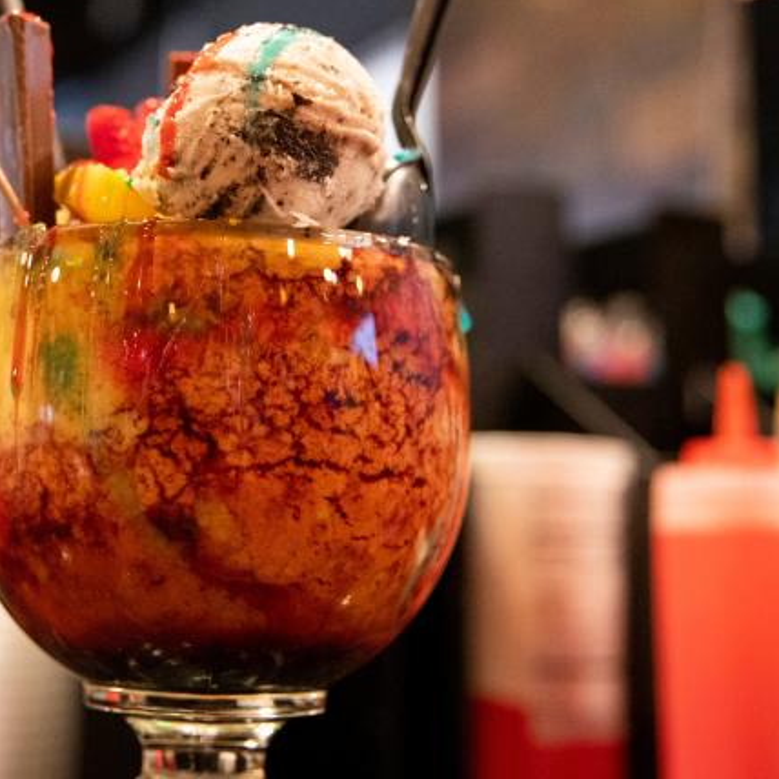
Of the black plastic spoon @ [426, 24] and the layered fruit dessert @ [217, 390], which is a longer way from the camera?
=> The black plastic spoon.
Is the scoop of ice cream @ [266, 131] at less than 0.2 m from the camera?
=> No.
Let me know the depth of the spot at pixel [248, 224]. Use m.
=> 0.500 m.
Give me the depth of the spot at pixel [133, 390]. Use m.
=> 0.494 m.
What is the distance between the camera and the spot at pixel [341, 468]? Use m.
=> 0.494 m.
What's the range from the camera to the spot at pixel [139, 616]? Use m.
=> 0.496 m.
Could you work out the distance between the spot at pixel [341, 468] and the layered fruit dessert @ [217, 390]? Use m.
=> 0.033 m.
